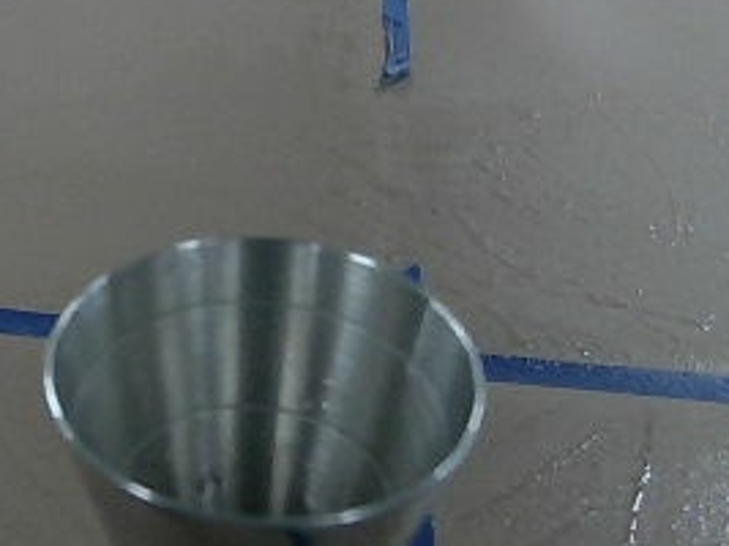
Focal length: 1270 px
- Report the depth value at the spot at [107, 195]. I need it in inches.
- 14.9 in from the camera.
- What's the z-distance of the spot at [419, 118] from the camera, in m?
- I'd estimate 0.434 m.
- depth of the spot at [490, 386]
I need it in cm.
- Estimated at 32.4 cm.
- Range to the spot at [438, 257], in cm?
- 36.8 cm, roughly.
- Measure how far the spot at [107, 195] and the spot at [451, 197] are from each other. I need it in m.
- Roughly 0.105 m in a straight line.
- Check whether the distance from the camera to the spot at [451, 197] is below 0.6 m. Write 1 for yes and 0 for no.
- 1
